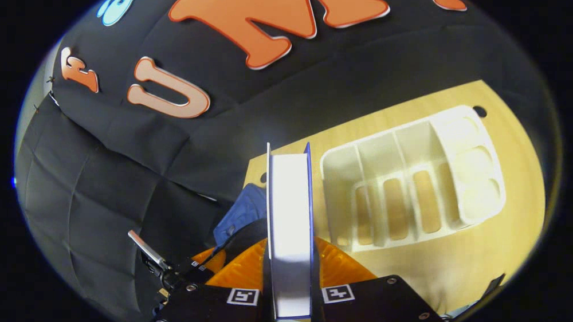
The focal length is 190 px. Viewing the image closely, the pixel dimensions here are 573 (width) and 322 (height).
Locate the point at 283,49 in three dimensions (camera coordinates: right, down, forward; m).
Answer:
(-0.004, -0.274, 0.334)

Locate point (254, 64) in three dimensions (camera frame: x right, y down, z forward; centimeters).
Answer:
(-7.4, -25.6, 37.4)

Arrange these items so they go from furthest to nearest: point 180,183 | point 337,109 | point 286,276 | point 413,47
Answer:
point 180,183 > point 337,109 > point 413,47 > point 286,276

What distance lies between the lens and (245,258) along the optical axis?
0.338 ft

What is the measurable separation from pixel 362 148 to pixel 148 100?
667 millimetres

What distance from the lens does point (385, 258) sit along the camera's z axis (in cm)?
36.6

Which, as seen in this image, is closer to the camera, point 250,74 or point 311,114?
point 250,74

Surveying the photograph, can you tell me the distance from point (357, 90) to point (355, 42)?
0.580 ft

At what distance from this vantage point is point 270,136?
2.341 ft

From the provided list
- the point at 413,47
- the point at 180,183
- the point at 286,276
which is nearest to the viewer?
the point at 286,276

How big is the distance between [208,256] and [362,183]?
18.01 inches

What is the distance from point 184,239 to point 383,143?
3.201 feet

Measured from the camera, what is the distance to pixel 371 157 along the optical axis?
0.398 metres

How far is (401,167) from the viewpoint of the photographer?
1.360 ft

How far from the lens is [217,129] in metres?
0.658

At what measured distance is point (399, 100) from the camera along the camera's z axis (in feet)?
1.575

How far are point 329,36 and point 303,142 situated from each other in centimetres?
48.7

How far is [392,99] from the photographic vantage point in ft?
1.577

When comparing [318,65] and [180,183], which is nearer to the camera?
[318,65]

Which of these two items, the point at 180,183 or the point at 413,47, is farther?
the point at 180,183

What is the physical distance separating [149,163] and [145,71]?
1.766 feet

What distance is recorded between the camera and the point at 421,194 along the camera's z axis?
1.226 ft

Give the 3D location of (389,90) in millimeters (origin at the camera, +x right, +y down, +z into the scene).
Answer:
(304, -234, 446)
